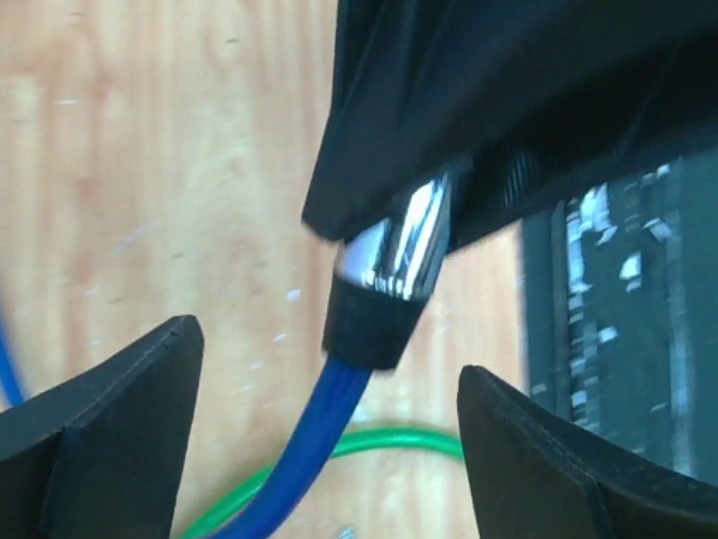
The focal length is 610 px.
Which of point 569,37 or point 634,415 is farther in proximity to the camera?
point 634,415

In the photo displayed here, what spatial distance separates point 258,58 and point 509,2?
303mm

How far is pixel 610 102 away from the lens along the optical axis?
0.113 m

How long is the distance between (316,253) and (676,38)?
11.55 inches

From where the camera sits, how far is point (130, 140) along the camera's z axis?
0.358 metres

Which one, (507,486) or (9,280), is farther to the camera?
(9,280)

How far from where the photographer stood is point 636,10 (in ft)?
0.251

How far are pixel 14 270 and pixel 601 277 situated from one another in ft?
1.158

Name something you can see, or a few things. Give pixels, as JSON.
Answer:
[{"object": "blue cable", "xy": [311, 445]}]

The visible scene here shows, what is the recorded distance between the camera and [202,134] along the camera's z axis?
14.30 inches

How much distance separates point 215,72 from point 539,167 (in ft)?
0.940

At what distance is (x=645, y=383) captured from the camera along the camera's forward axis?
14.96 inches

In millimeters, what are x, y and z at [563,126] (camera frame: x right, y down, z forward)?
(39, -28, 122)

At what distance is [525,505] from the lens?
0.096m

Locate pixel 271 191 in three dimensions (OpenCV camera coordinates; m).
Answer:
(-0.053, -0.047, 0.365)

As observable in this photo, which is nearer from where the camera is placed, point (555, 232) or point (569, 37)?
point (569, 37)

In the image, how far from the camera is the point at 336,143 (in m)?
0.138

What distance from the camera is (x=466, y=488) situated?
0.364m
